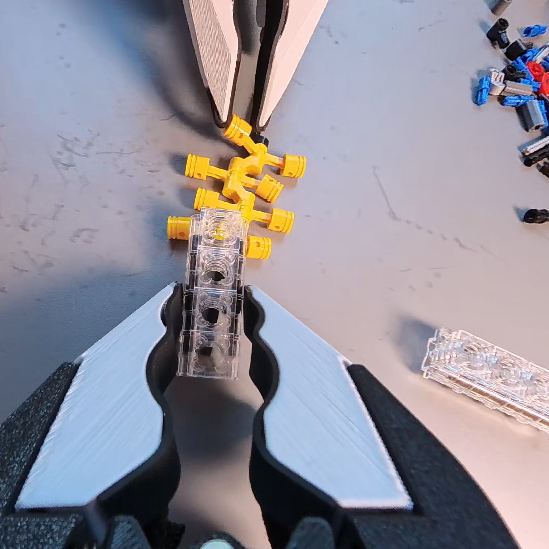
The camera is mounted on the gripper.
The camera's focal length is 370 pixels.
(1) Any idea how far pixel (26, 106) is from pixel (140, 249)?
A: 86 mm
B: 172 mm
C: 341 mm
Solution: A
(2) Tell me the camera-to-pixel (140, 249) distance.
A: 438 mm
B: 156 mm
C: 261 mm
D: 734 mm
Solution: B
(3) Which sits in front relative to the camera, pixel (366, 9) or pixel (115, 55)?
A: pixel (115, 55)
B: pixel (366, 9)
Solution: A
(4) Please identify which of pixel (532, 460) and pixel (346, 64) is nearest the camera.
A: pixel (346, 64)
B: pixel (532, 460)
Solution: B
